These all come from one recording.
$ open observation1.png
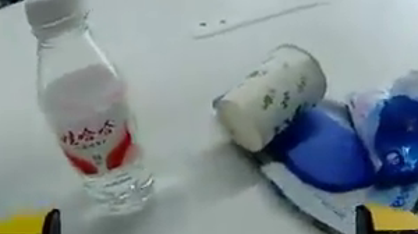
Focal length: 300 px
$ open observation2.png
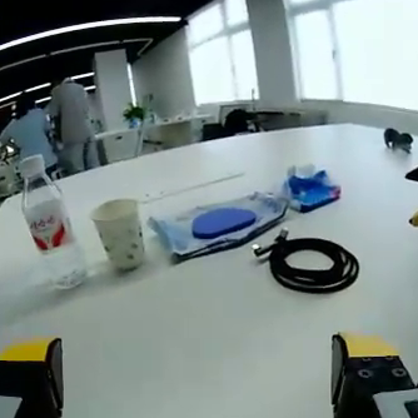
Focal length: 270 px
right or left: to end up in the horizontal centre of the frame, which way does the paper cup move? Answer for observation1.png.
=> Left.
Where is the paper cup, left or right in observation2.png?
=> Left.
